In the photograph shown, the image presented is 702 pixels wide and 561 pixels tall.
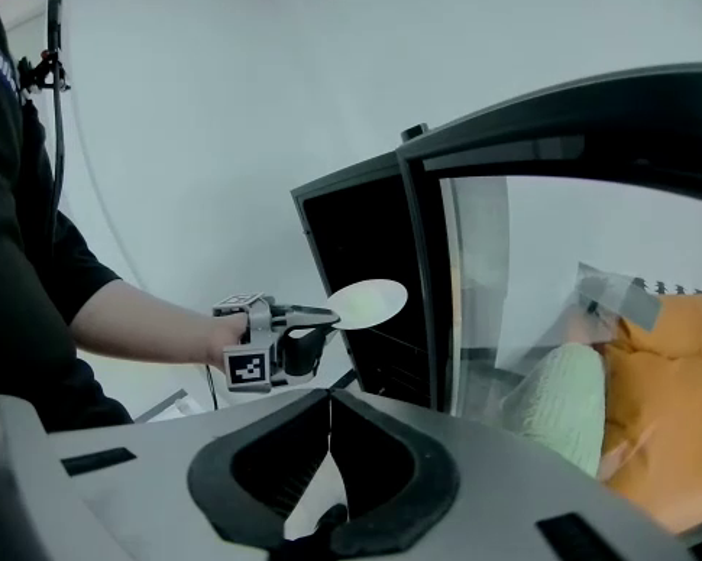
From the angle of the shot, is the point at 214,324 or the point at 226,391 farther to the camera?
the point at 226,391

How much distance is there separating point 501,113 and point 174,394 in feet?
4.09

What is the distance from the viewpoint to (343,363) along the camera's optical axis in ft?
3.71

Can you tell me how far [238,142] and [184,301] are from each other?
0.60 meters

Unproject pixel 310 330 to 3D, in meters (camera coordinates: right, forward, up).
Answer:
(-0.062, 0.328, -0.077)

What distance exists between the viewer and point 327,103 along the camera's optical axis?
32.51 inches

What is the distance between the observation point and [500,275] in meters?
0.19

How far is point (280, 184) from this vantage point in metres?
0.79

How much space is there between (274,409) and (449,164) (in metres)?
0.20

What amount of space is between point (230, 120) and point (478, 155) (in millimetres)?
876

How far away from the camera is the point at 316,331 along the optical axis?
0.33 metres

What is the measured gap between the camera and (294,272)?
0.88 metres

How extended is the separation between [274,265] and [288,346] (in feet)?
1.95

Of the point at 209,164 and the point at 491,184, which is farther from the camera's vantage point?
the point at 209,164

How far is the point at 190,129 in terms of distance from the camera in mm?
547

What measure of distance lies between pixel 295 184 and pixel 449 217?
76.5 cm

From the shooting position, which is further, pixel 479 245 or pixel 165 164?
pixel 165 164

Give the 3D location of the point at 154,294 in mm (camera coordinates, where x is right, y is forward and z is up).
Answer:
(-645, 558, -43)

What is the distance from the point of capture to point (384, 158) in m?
0.30

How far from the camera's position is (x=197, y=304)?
25.81 inches

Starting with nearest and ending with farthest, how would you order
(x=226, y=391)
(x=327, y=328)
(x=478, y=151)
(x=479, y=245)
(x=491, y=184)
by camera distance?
(x=478, y=151) → (x=491, y=184) → (x=479, y=245) → (x=327, y=328) → (x=226, y=391)

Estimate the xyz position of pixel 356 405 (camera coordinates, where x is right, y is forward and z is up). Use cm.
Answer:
(0.3, 8.6, -5.3)

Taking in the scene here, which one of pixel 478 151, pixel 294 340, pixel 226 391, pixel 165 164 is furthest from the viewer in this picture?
pixel 226 391
